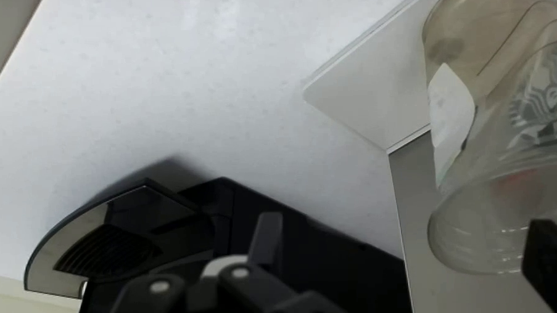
### Find the white countertop. Give the pixel, then the depth in centimetres.
column 200, row 51, 32 cm

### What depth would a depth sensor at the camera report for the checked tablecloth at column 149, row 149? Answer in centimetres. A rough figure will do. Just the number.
Checked tablecloth not found

### What's the camera depth reading for the black machine at column 126, row 222? Answer in centimetres. A rough figure will do. Just the number.
42

